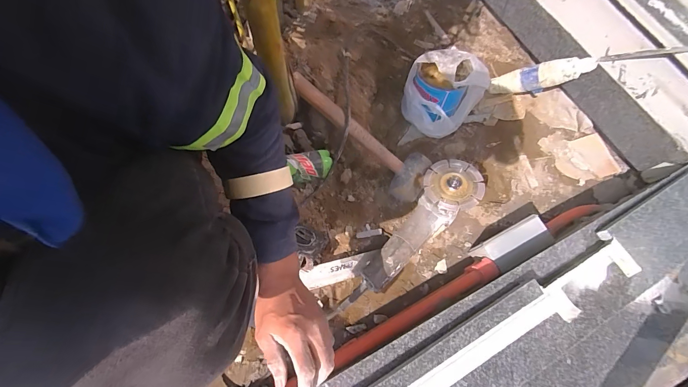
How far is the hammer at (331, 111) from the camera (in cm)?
63.3
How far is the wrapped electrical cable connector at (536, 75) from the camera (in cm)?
65.7
